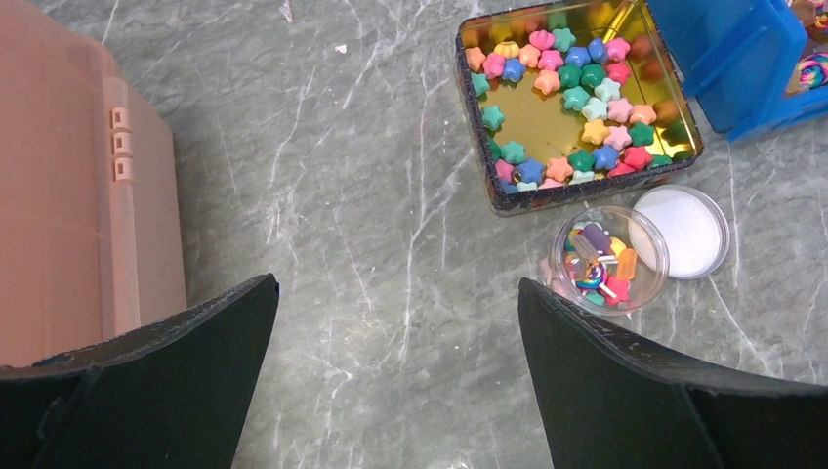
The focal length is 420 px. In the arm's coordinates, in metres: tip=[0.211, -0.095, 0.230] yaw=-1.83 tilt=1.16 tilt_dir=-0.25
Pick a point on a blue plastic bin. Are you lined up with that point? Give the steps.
Blue plastic bin: at (734, 39)
Where the gripper would land if it went straight down: (410, 326)
Gap right in the image ≈ 0.255 m
Gap up in the image ≈ 0.219 m
Image right, in the arm's axes = (cos(yaw), sin(yaw)) = (cos(-1.83), sin(-1.83)) = (-0.256, -0.967)
Image up, in the arm's axes = (-sin(yaw), cos(yaw)) = (0.967, -0.256)
Move = gap right · image right + gap up · image up = 0.255 · (-0.256, -0.967) + 0.219 · (0.967, -0.256) = (0.146, -0.303) m
New position = tip + move = (0.211, -0.095) + (0.146, -0.303) = (0.357, -0.398) m
Length of the move = √(0.146² + (-0.303)²) = 0.336 m
Lined up (within 0.02 m)? 0.336 ≥ 0.02, so no
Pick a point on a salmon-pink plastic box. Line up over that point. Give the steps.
Salmon-pink plastic box: at (90, 232)
Where the gripper would land if it went straight down: (410, 326)
Gap right in the image ≈ -0.202 m
Gap up in the image ≈ 0.047 m
Image right, in the arm's axes = (cos(yaw), sin(yaw)) = (cos(-1.83), sin(-1.83)) = (-0.256, -0.967)
Image up, in the arm's axes = (-sin(yaw), cos(yaw)) = (0.967, -0.256)
Move = gap right · image right + gap up · image up = -0.202 · (-0.256, -0.967) + 0.047 · (0.967, -0.256) = (0.097, 0.183) m
New position = tip + move = (0.211, -0.095) + (0.097, 0.183) = (0.308, 0.088) m
Length of the move = √(0.097² + 0.183²) = 0.207 m
Lined up before the move (within 0.02 m)? 0.207 ≥ 0.02, so no
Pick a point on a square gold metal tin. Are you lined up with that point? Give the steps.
Square gold metal tin: at (542, 126)
Where the gripper would land if it went straight down: (410, 326)
Gap right in the image ≈ 0.122 m
Gap up in the image ≈ 0.184 m
Image right, in the arm's axes = (cos(yaw), sin(yaw)) = (cos(-1.83), sin(-1.83)) = (-0.256, -0.967)
Image up, in the arm's axes = (-sin(yaw), cos(yaw)) = (0.967, -0.256)
Move = gap right · image right + gap up · image up = 0.122 · (-0.256, -0.967) + 0.184 · (0.967, -0.256) = (0.147, -0.165) m
New position = tip + move = (0.211, -0.095) + (0.147, -0.165) = (0.358, -0.260) m
Length of the move = √(0.147² + (-0.165)²) = 0.221 m
Lined up (within 0.02 m)? 0.221 ≥ 0.02, so no
